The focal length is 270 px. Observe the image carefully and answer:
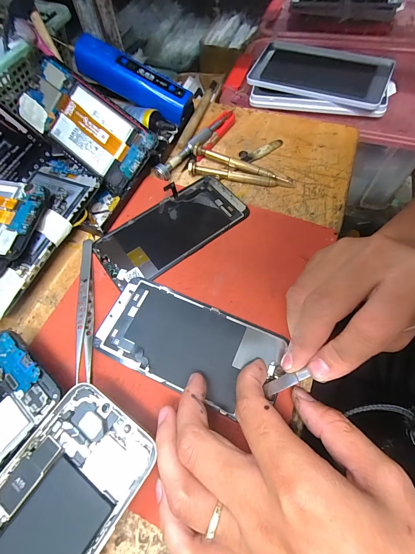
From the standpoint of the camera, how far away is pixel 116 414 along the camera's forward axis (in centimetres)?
16.9

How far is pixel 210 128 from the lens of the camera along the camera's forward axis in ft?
0.997

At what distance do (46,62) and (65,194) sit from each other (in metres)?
0.147

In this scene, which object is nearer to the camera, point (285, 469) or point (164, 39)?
point (285, 469)

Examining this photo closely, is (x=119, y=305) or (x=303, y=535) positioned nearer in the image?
(x=303, y=535)

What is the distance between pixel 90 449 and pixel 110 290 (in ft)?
0.378

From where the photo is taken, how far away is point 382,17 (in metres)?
0.433

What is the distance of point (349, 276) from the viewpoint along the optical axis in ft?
0.528

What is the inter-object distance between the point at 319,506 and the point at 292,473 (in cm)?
1.4

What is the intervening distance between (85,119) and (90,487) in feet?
0.996

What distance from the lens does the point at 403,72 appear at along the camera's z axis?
39.8cm

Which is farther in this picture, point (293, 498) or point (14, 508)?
point (14, 508)

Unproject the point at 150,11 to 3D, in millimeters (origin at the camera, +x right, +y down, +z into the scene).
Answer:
(-116, -541, 558)

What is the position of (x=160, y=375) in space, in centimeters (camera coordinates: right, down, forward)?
(-3.5, 7.2, 19.9)

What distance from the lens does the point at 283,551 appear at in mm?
119

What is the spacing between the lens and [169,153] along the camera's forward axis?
1.002ft

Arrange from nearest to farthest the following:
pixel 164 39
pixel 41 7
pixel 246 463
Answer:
pixel 246 463 → pixel 41 7 → pixel 164 39

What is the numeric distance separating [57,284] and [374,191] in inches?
18.50

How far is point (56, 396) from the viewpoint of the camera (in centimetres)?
17.5

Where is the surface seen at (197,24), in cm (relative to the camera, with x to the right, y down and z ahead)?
(-2.2, -53.8, 58.3)

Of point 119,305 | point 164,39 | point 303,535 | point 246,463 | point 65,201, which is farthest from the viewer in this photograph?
point 164,39

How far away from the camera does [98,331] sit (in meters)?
0.214

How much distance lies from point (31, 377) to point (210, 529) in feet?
0.449
